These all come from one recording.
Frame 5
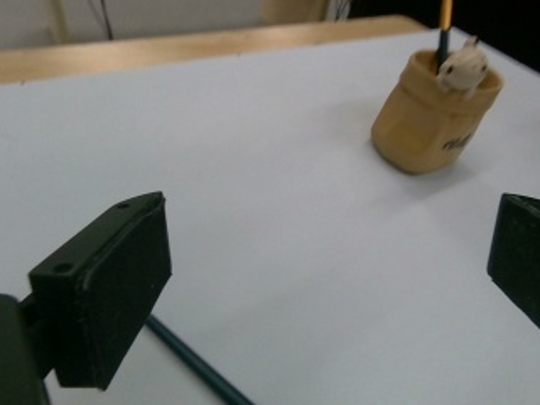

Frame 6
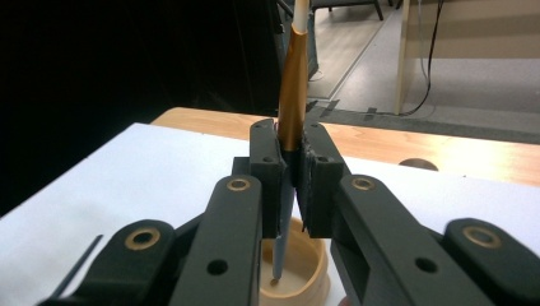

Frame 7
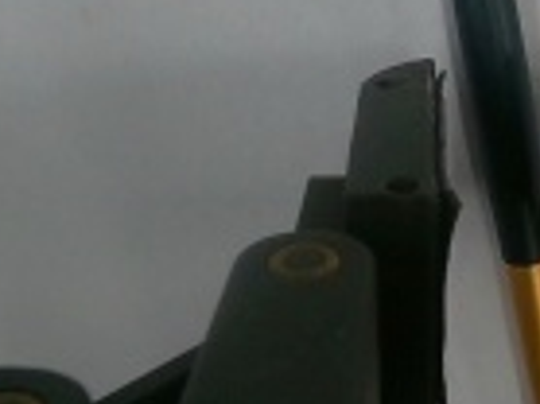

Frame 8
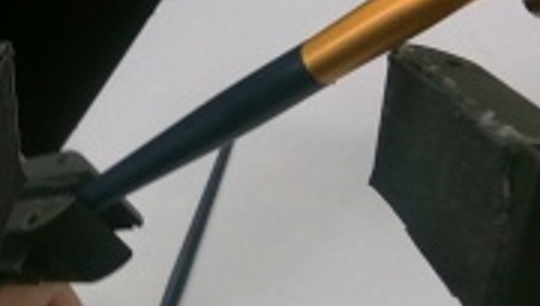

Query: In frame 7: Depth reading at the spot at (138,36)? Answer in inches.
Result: 4.4
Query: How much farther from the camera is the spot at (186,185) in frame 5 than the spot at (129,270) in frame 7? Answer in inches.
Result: 5.1
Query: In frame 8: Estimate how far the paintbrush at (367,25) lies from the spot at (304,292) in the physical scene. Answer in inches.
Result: 8.4
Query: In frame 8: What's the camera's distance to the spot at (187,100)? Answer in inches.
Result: 17.5
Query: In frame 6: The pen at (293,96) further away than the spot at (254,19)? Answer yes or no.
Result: no
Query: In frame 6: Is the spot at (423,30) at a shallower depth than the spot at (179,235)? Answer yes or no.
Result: no
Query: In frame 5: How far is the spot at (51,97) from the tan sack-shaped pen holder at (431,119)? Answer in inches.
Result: 11.6
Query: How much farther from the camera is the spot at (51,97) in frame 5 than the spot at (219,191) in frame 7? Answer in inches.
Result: 7.1
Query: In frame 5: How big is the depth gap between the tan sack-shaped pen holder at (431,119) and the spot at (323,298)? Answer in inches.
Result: 2.1
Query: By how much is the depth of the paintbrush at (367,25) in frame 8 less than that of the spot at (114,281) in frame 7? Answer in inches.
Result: 1.4
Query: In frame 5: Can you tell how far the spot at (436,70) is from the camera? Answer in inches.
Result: 11.6
